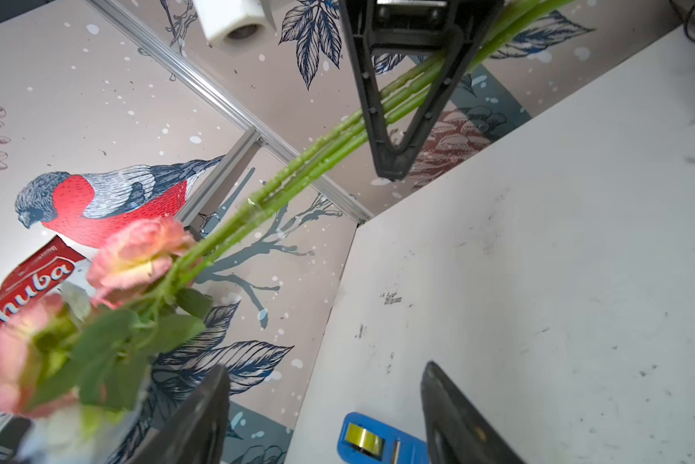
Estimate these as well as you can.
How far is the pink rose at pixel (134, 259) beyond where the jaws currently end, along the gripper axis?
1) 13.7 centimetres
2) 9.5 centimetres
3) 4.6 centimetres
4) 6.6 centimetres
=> 2
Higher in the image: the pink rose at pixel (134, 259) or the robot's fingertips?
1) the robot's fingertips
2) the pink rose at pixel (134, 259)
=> 2
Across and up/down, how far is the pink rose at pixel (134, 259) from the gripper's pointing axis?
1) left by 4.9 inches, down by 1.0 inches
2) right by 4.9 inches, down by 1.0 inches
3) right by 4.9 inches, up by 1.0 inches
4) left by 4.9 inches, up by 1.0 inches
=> 1
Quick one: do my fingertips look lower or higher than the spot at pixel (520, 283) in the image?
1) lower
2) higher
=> 1
